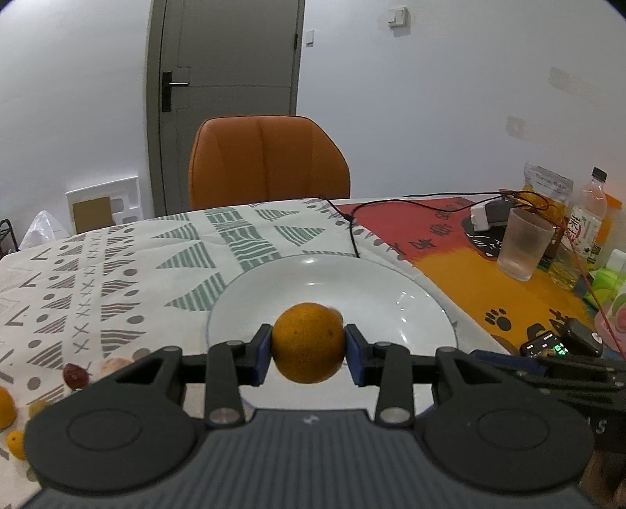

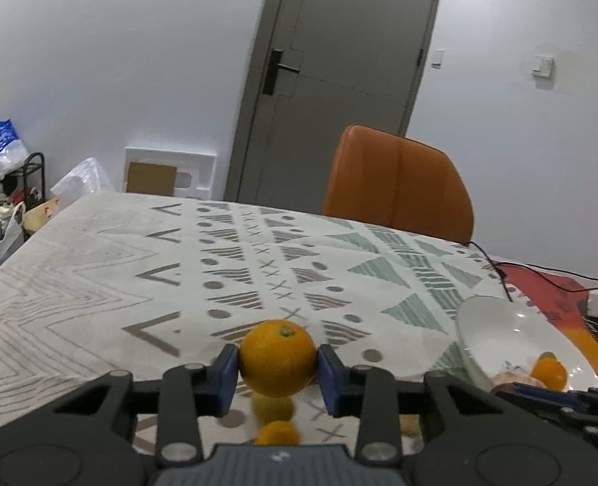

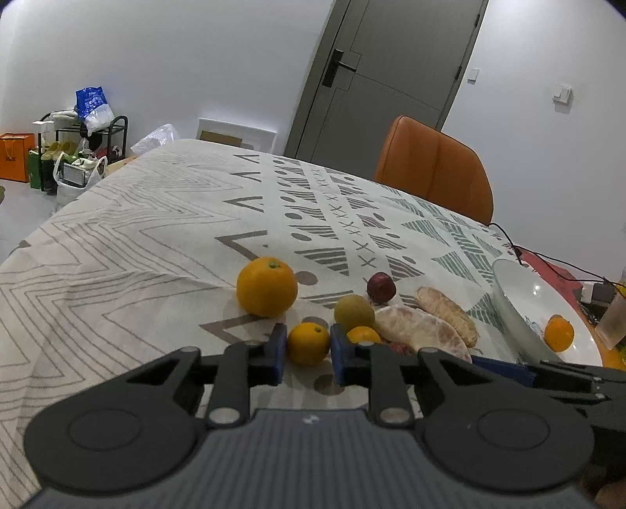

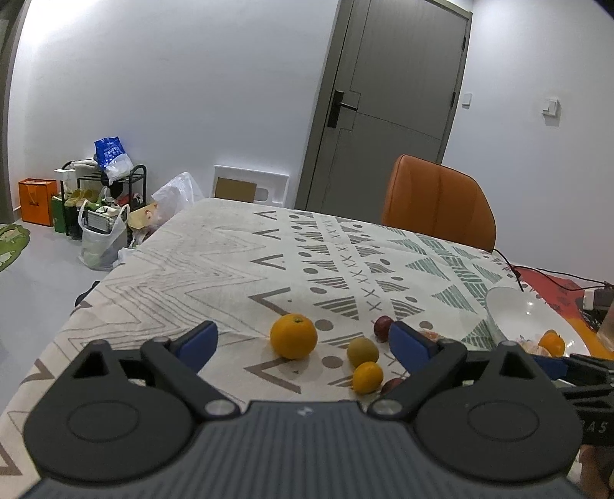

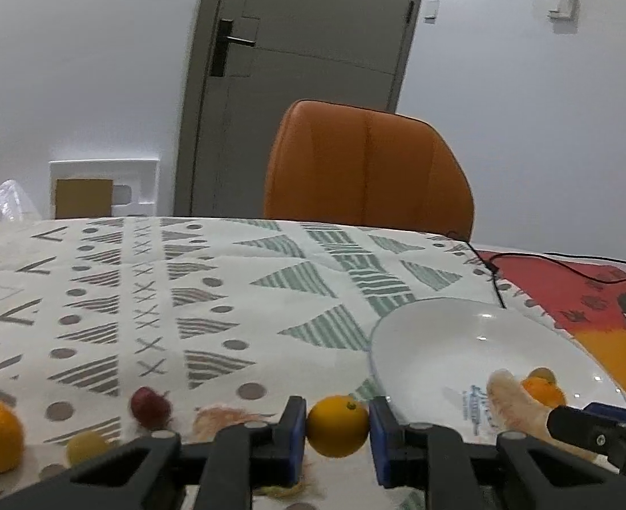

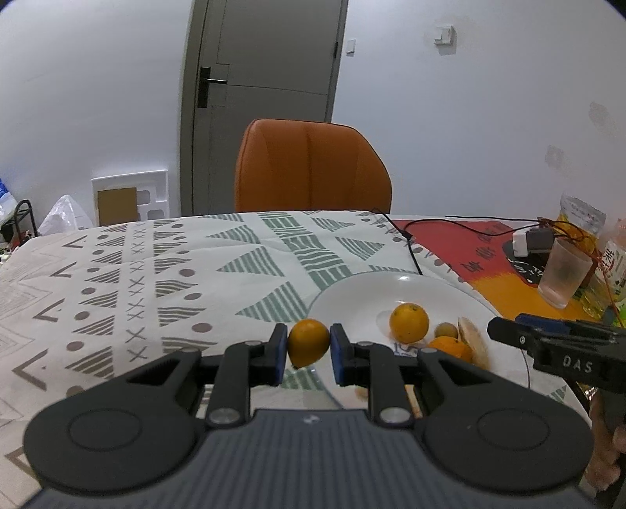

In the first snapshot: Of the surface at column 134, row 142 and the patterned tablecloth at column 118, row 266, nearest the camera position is the patterned tablecloth at column 118, row 266.
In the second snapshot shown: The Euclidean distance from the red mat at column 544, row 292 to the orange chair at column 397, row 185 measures 455 millimeters.
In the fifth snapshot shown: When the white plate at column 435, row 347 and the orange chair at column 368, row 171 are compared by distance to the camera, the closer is the white plate.
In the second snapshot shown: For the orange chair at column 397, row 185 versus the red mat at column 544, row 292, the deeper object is the orange chair.
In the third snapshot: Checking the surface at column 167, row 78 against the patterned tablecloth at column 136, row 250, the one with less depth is the patterned tablecloth at column 136, row 250.
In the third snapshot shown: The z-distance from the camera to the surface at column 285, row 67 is 1314 millimeters.
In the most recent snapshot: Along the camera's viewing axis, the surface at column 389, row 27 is 1009 millimeters out.
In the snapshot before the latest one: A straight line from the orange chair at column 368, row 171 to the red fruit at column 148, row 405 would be 721 millimeters long.
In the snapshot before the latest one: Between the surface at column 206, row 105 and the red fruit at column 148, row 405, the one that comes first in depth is the red fruit at column 148, row 405.
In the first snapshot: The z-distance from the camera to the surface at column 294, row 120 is 798 millimeters.
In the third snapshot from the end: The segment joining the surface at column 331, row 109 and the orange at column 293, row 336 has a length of 1584 millimeters.
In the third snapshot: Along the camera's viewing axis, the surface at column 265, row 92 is 1385 millimeters out.
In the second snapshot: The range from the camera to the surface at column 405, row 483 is 48 millimeters.
